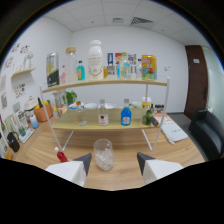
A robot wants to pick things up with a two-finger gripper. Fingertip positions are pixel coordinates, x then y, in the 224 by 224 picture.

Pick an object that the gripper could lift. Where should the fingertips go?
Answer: [[91, 152], [115, 149]]

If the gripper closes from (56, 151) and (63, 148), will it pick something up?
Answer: No

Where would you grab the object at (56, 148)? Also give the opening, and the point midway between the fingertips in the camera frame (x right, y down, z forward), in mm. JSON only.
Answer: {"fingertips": [[55, 155], [62, 151]], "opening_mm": 41, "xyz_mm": [-229, 177, 295]}

